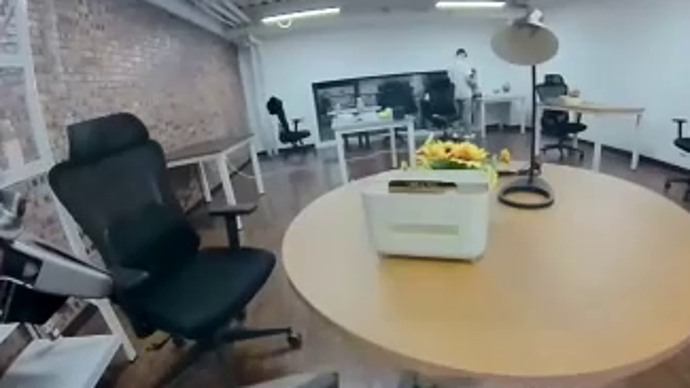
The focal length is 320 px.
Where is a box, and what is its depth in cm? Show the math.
Pixel: (429, 213)
Endpoints: (366, 213), (489, 213)
Apparent size = 489 - 366 = 123 px
True size ≈ 19.9 cm
Distance = focal length × true size / apparent size = 320 × 19.9 / 123 = 51.8 cm
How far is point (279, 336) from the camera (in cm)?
147.0
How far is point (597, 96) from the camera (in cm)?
381.0
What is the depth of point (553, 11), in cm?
422.6
